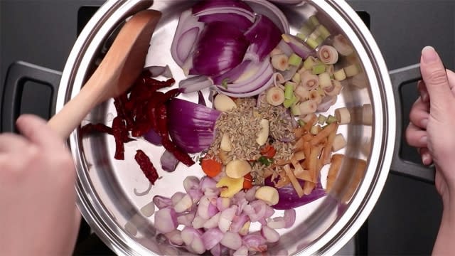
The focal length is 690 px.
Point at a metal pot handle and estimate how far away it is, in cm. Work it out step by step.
Location: (397, 159)
Edge pixels: (401, 68), (411, 176)
Apparent span = sqrt((411 - 401)^2 + (176 - 68)^2) = 108 px
Physical span ≈ 9.7 cm
Distance = focal length * physical span / apparent span = 690 * 9.7 / 108 = 62.0 cm
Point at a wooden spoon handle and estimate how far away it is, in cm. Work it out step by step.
Location: (73, 112)
Edge pixels: (55, 131), (92, 92)
Apparent span = sqrt((92 - 55)^2 + (131 - 92)^2) = 54 px
Physical span ≈ 4.4 cm
Distance = focal length * physical span / apparent span = 690 * 4.4 / 54 = 56.2 cm
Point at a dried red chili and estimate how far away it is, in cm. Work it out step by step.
Location: (119, 137)
Edge pixels: (117, 116), (119, 159)
Apparent span = sqrt((119 - 117)^2 + (159 - 116)^2) = 43 px
Physical span ≈ 4.4 cm
Distance = focal length * physical span / apparent span = 690 * 4.4 / 43 = 70.6 cm
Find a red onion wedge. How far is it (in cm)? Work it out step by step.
Location: (218, 49)
Edge pixels: (194, 74), (238, 29)
Apparent span = sqrt((238 - 194)^2 + (74 - 29)^2) = 63 px
Physical span ≈ 6.2 cm
Distance = focal length * physical span / apparent span = 690 * 6.2 / 63 = 67.9 cm
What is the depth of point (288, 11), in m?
0.68
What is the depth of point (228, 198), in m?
0.69
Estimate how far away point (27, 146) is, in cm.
50.6
